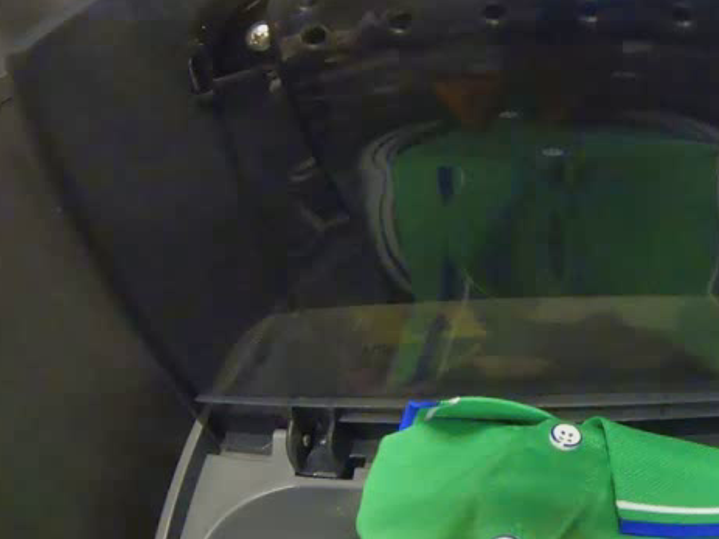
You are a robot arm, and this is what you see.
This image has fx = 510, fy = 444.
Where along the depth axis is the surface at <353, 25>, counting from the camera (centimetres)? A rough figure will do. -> Around 12 centimetres.
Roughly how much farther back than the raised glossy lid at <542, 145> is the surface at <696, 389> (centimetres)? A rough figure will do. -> Around 4 centimetres.
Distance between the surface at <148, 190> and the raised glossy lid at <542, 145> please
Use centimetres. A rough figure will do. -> Around 14 centimetres.
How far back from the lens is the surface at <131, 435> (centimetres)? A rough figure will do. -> Around 21 centimetres.
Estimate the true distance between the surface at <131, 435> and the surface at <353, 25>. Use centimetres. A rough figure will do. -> Around 21 centimetres.
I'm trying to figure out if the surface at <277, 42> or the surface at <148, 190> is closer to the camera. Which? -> The surface at <277, 42>.
